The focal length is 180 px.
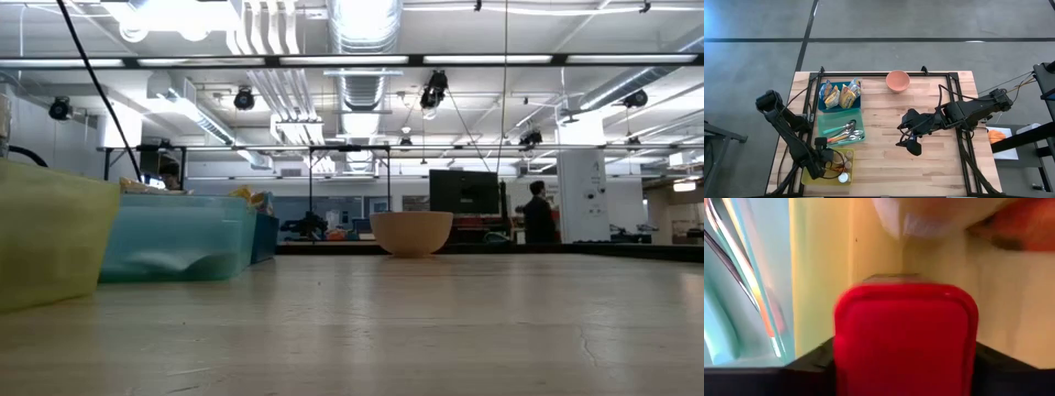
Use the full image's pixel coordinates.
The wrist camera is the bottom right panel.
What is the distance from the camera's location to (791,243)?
13.4cm

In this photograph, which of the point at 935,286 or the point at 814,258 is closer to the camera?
the point at 935,286

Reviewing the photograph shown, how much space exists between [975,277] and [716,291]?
0.212 metres

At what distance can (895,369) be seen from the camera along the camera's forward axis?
0.201 feet

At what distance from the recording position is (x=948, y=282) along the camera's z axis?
13.3 cm

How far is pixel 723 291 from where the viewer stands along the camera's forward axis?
0.494ft

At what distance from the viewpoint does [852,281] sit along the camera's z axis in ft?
0.452

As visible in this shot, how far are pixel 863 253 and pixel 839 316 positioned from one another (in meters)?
0.084

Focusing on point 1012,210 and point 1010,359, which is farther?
point 1012,210

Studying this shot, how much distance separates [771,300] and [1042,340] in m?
0.215

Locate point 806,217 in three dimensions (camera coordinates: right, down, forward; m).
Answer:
(-0.055, -0.059, 0.130)

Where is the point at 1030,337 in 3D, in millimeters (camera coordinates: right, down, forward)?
(114, 30, 135)

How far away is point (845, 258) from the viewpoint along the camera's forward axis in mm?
135

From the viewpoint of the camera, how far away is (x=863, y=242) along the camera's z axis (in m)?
0.132

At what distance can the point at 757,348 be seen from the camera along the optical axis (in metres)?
0.158

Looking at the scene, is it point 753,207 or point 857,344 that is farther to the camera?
point 753,207

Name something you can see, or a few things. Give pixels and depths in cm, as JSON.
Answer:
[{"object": "red-lidded container", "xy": [905, 342], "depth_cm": 6.0}]

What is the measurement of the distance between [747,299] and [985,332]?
0.197 meters
